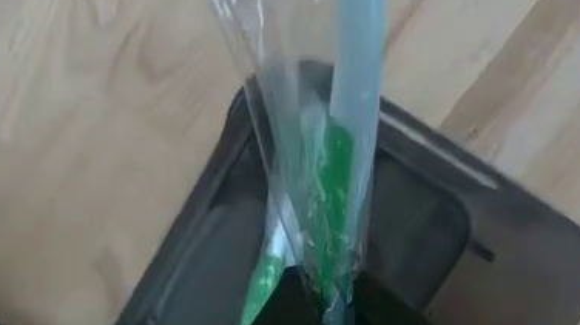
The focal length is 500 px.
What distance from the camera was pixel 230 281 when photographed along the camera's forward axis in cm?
24.9

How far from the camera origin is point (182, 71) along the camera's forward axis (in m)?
0.24

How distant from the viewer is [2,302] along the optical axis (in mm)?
255

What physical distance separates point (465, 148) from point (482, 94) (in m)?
0.03

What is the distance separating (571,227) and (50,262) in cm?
26.9

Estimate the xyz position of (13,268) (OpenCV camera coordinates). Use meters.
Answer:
(-0.144, 0.055, 0.254)

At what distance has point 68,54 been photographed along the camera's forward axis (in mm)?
242

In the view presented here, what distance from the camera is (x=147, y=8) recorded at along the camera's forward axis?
0.787 ft

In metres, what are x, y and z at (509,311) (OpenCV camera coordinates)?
(0.116, 0.079, 0.257)

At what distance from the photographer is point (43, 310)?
10.09 inches

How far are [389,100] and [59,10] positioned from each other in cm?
16.3

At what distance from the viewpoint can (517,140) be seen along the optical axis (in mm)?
249

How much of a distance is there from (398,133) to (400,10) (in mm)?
58

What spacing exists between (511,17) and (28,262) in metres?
0.27

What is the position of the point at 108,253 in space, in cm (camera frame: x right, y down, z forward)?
(-9.4, 4.7, 25.4)

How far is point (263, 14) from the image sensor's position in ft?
0.78

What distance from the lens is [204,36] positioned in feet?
0.79

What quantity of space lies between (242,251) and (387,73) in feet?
0.37
